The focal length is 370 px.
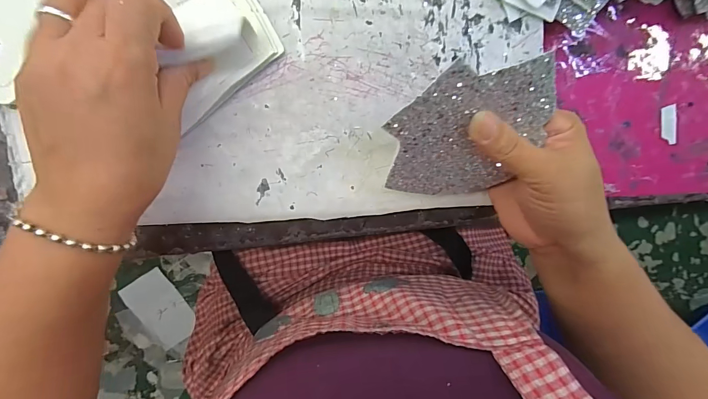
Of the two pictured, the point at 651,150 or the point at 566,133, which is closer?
the point at 566,133

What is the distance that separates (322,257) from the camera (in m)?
0.458

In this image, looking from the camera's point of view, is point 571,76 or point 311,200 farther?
point 571,76

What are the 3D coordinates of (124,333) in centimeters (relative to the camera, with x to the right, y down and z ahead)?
(-63.2, 37.0, 101.1)

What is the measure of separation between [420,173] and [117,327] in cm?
108.1

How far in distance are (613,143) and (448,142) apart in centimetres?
21.0

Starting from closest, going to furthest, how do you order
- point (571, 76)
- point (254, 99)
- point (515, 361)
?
point (515, 361) → point (254, 99) → point (571, 76)

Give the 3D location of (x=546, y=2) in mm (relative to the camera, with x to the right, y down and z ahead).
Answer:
(151, -154, 287)

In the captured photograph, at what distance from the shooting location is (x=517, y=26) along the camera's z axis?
0.968 ft

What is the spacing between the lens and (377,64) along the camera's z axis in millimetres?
287

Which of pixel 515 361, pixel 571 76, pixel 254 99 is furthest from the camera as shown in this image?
pixel 571 76

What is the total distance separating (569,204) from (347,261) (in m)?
0.271

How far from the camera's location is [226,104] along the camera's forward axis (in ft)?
0.907

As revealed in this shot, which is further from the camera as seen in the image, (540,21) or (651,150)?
(651,150)

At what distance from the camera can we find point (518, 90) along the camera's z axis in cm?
21.5

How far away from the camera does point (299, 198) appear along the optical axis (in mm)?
292

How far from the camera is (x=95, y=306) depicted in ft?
0.732

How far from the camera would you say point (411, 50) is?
0.289m

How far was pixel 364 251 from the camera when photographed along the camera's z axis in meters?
0.454

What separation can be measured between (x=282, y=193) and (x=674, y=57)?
380mm

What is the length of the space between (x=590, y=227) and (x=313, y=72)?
22.1 cm

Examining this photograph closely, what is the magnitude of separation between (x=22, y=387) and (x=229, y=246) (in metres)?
0.150

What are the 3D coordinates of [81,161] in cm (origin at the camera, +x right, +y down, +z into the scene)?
(-14.0, -1.9, 18.8)
